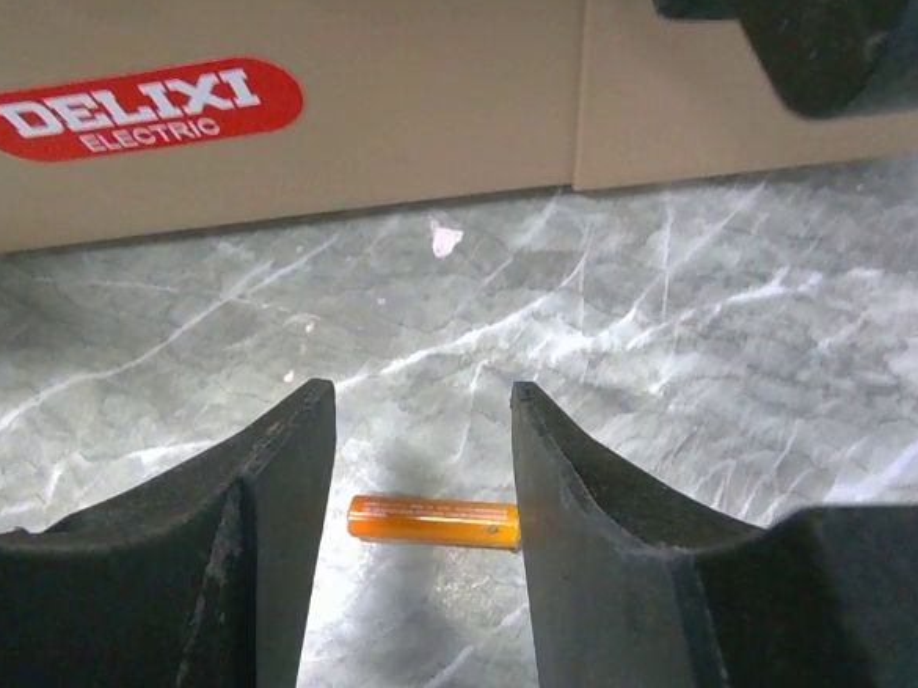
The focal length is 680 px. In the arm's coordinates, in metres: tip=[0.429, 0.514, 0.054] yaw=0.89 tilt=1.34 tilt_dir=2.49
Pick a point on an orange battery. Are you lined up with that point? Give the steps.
Orange battery: pixel (389, 519)
Where the gripper would land if it went straight down: (447, 442)
Offset right in the picture ≈ -0.014 m
Offset up in the picture ≈ -0.021 m
Picture right, in the arm's axes = (cos(yaw), sin(yaw)) = (cos(0.89), sin(0.89)) = (0.629, 0.777)
Picture up, in the arm's axes = (-sin(yaw), cos(yaw)) = (-0.777, 0.629)
Move = offset right × picture right + offset up × picture up = -0.014 × (0.629, 0.777) + (-0.021) × (-0.777, 0.629) = (0.008, -0.024) m
New position = tip + move = (0.429, 0.514) + (0.008, -0.024) = (0.437, 0.490) m
Length of the move = √(0.008² + (-0.024)²) = 0.025 m
Lined up (within 0.02 m)? 0.025 ≥ 0.02, so no
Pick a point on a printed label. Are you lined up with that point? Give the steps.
Printed label: pixel (231, 98)
Where the gripper would land if it went straight down: (447, 442)
Offset right in the picture ≈ -0.038 m
Offset up in the picture ≈ 0.062 m
Picture right, in the arm's axes = (cos(yaw), sin(yaw)) = (cos(0.89), sin(0.89)) = (0.629, 0.777)
Picture up, in the arm's axes = (-sin(yaw), cos(yaw)) = (-0.777, 0.629)
Move = offset right × picture right + offset up × picture up = -0.038 × (0.629, 0.777) + 0.062 × (-0.777, 0.629) = (-0.072, 0.009) m
New position = tip + move = (0.429, 0.514) + (-0.072, 0.009) = (0.357, 0.523) m
Length of the move = √((-0.072)² + 0.009²) = 0.073 m
Lined up (within 0.02 m)? 0.073 ≥ 0.02, so no
